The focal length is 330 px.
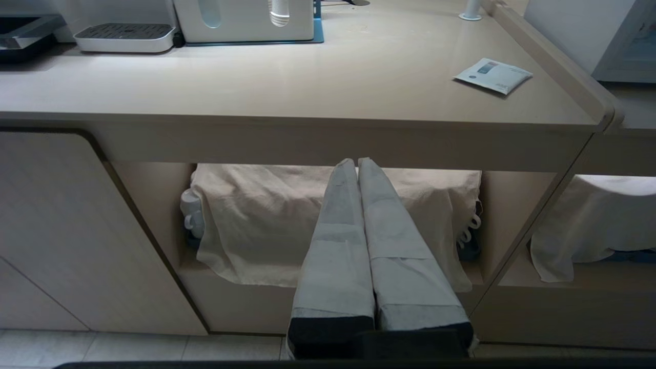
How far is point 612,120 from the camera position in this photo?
495 millimetres

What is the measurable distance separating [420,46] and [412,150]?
300 mm

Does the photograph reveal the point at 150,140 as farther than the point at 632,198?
No

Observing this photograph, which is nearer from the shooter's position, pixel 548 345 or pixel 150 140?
pixel 150 140

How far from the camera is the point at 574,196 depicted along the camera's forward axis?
0.813 m

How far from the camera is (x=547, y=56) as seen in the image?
2.083ft

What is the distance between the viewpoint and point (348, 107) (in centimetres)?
53.1

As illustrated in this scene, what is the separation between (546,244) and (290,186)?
2.275 ft

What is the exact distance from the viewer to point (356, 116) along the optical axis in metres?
0.514

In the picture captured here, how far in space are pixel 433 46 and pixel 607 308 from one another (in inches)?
34.20

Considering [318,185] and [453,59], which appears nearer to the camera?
[453,59]

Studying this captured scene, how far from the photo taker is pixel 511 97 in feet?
1.838

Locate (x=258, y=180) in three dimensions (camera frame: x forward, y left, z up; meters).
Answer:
(0.860, 0.177, 0.022)

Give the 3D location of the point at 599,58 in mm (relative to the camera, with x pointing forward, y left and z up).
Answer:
(547, -450, 214)

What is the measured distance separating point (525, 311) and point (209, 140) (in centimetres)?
96.8

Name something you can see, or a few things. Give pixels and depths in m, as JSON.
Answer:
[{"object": "draped cloth", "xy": [256, 221], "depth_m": 0.860}, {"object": "tabletop", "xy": [287, 87], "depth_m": 0.582}]

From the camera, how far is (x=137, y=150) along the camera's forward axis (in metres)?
0.574

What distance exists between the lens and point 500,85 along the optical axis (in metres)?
0.573
